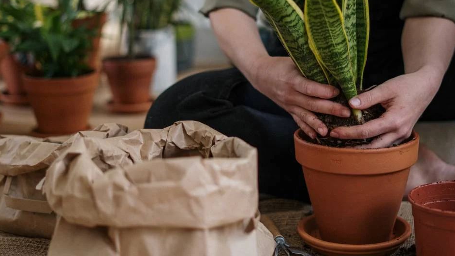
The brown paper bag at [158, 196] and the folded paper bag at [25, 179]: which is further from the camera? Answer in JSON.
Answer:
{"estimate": "folded paper bag"}
